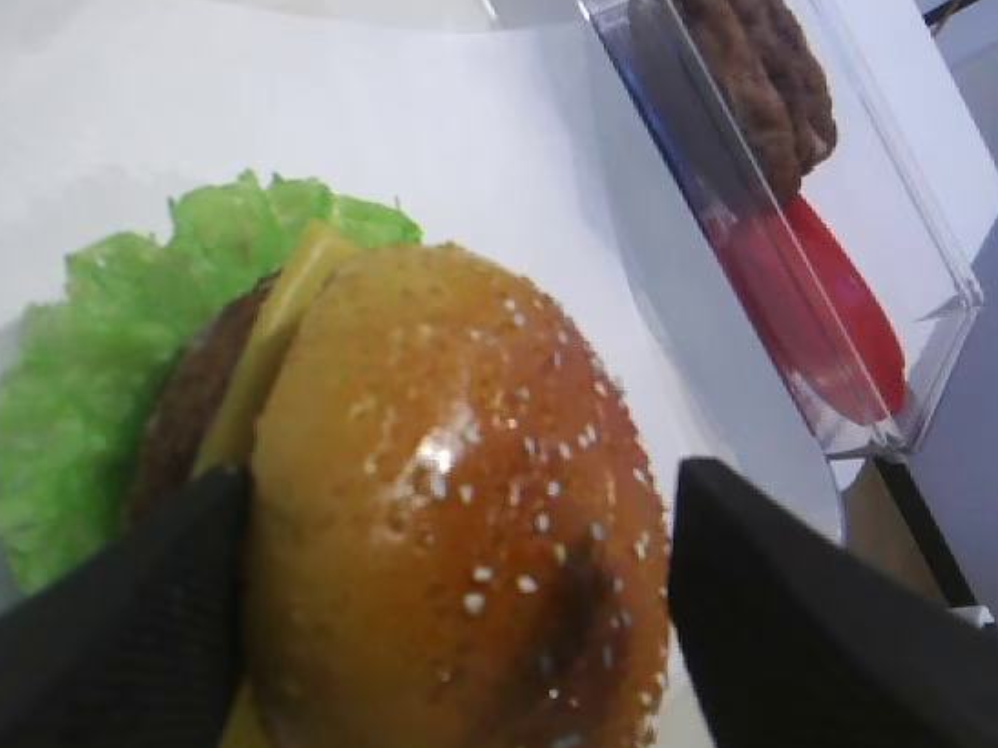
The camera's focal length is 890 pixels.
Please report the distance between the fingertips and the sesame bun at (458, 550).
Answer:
approximately 2.4 cm
